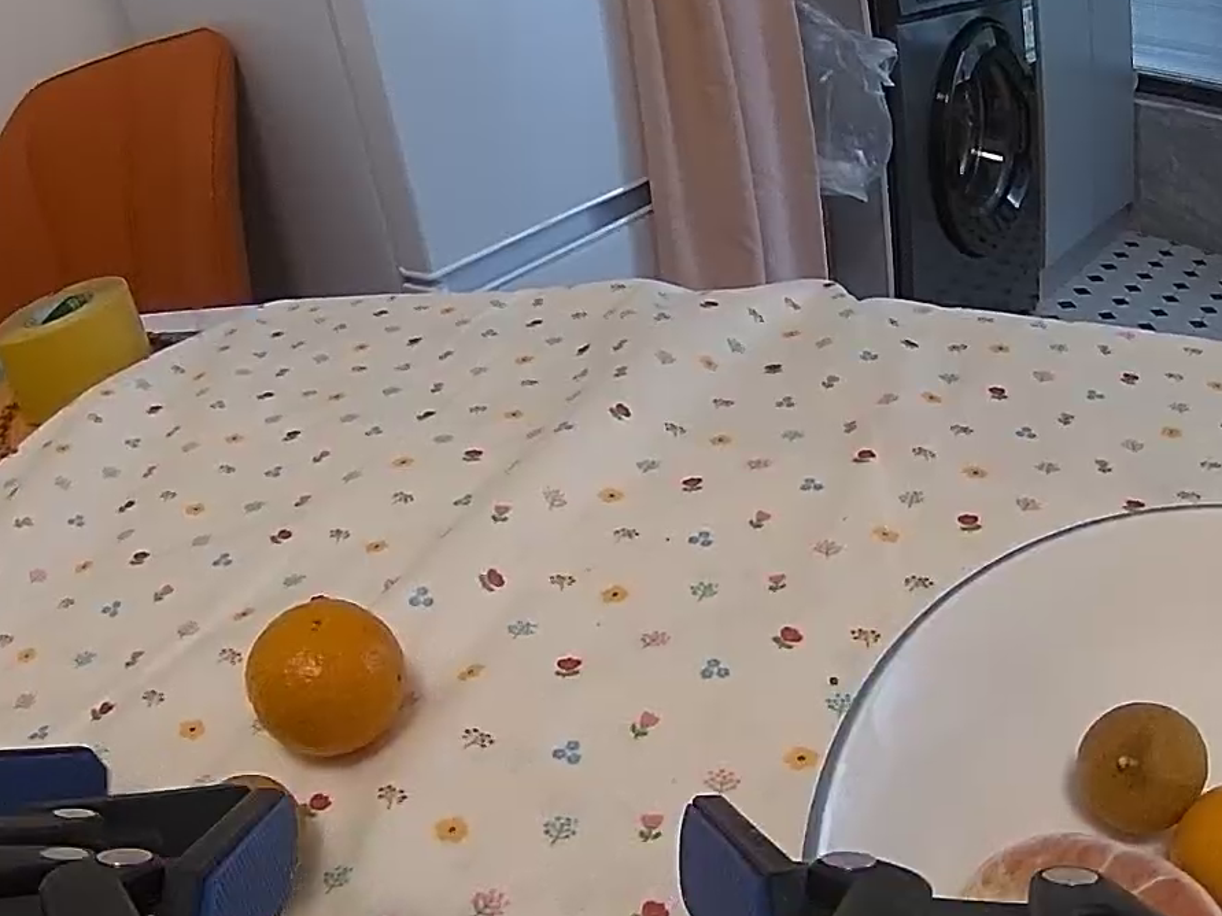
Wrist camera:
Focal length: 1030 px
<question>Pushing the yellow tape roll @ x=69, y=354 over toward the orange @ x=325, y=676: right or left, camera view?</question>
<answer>Right.</answer>
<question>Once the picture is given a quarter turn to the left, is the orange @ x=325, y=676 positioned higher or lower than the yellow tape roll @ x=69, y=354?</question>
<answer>Higher.</answer>
